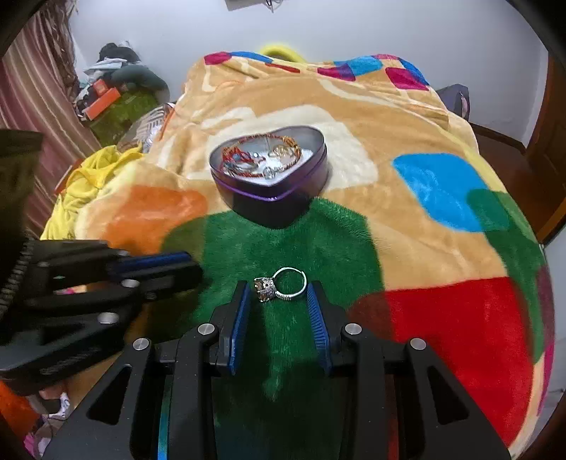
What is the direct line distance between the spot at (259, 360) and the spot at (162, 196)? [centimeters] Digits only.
17.5
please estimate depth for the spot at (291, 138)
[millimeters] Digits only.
182
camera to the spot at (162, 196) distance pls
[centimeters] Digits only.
19.6
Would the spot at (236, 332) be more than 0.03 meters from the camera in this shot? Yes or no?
yes
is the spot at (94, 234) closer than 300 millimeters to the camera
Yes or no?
yes
